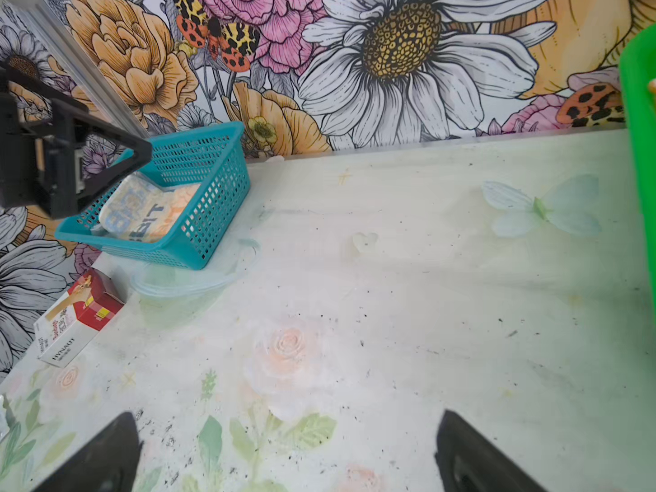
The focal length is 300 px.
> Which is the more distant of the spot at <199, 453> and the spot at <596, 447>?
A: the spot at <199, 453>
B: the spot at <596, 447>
A: the spot at <199, 453>
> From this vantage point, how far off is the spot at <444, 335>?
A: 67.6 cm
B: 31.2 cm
B: 31.2 cm
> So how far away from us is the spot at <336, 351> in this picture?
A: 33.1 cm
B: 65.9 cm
A: 33.1 cm
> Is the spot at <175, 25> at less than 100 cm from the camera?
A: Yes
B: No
A: Yes
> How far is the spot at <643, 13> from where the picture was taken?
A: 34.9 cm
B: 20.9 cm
A: 34.9 cm
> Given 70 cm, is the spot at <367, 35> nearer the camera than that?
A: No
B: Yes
B: Yes
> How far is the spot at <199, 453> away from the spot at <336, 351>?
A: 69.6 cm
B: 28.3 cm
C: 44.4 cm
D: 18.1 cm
D: 18.1 cm
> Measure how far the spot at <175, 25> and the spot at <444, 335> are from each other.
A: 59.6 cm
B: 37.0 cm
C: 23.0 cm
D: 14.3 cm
A: 59.6 cm
